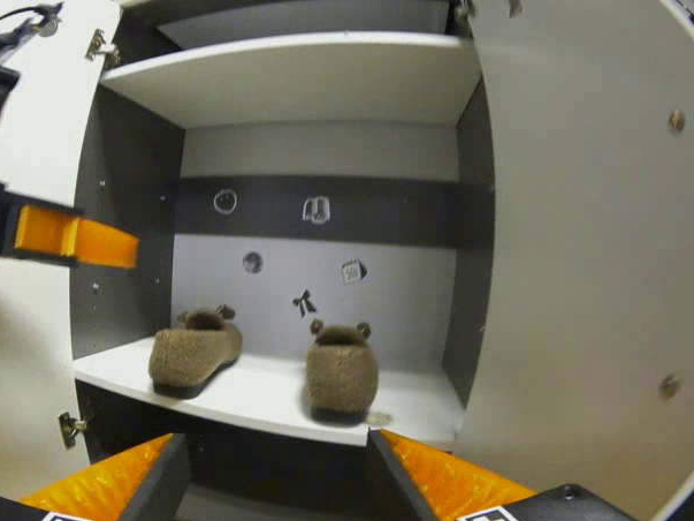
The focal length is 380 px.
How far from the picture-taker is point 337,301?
23.28 inches

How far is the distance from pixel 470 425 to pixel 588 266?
200mm

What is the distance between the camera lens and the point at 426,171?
0.581 meters

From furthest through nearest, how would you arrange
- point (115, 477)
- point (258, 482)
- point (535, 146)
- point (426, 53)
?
point (258, 482) > point (426, 53) > point (535, 146) > point (115, 477)

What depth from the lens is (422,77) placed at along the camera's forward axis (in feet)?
1.392

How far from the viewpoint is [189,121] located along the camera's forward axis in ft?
1.915

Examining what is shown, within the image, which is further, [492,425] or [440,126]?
[440,126]

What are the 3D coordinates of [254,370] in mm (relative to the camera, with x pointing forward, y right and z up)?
(466, -121, -170)

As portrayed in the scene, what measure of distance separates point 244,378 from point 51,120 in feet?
1.450

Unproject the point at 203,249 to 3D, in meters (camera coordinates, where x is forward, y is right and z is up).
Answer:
(0.615, -0.253, 0.024)

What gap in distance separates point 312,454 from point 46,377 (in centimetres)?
43.6

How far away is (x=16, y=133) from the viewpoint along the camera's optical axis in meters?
0.250

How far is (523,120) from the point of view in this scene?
0.761 feet

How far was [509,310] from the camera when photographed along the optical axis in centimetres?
25.4

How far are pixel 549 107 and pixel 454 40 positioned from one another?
23.3 cm

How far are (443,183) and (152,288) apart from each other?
0.526 m

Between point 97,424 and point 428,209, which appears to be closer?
point 97,424

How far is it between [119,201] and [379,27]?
1.785 ft

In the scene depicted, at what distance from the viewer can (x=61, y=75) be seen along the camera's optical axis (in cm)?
29.3

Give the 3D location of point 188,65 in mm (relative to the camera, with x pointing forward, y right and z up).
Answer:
(380, -188, 292)

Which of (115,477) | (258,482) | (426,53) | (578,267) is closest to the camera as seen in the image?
(115,477)

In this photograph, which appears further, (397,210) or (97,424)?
(397,210)

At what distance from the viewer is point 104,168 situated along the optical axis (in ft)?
1.370
